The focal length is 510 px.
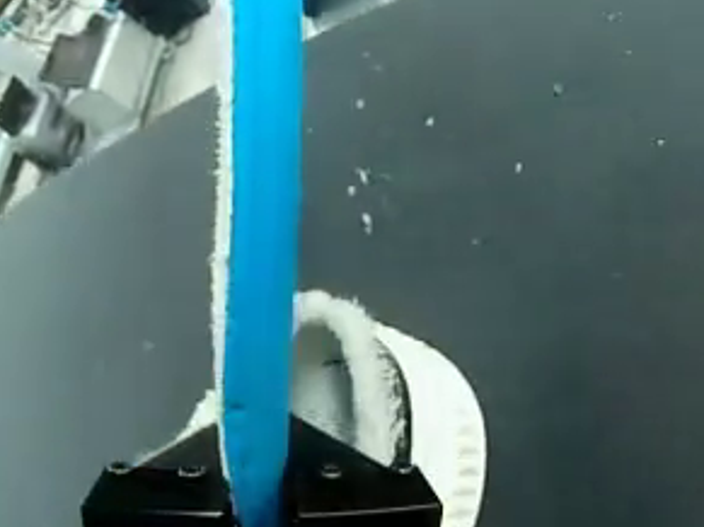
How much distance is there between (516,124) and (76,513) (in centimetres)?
28.6

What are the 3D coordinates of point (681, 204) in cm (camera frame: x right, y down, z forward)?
(10.5, -1.7, 13.7)

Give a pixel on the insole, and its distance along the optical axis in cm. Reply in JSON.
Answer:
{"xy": [262, 129], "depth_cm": 6.6}

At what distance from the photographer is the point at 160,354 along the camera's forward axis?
0.235 meters

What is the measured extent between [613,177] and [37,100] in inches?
93.80

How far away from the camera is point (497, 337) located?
157 millimetres

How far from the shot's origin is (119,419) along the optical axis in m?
0.235

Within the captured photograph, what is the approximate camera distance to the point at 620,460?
124 millimetres

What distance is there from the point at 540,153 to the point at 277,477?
0.140 metres

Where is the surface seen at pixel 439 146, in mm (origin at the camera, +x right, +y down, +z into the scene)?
(35, -45, 193)

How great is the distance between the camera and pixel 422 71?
211 millimetres

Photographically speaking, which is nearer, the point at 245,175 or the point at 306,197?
the point at 245,175

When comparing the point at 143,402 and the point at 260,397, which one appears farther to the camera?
the point at 143,402

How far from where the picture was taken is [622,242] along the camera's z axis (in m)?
0.144

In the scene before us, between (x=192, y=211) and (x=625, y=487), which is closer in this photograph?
(x=625, y=487)

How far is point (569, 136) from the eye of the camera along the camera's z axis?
165mm

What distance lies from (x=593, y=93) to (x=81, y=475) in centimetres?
30.3

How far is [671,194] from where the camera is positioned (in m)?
0.140
